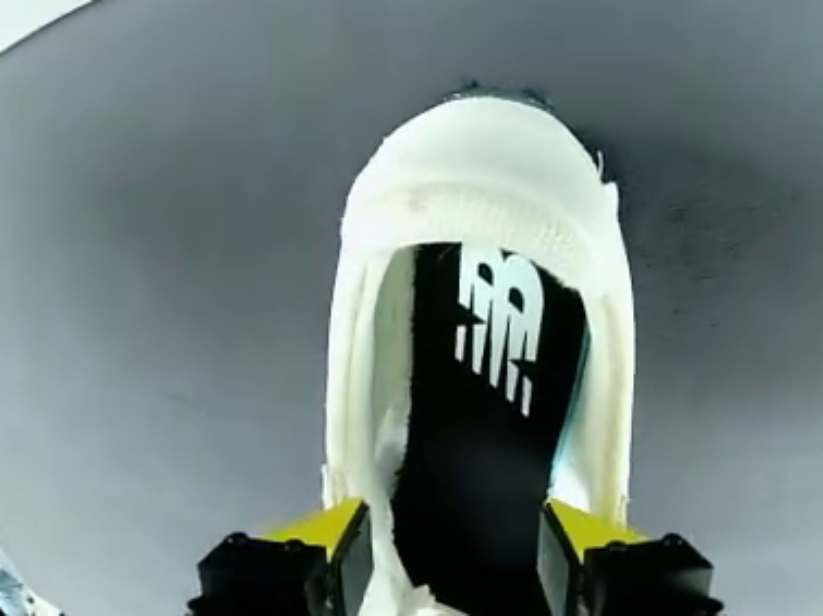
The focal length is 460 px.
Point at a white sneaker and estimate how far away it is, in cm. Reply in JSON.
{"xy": [484, 284], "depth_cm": 14.3}
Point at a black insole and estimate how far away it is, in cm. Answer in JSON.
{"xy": [499, 334], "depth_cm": 14.7}
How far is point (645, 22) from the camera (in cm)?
14.1
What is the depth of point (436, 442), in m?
0.161
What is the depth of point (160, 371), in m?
0.210
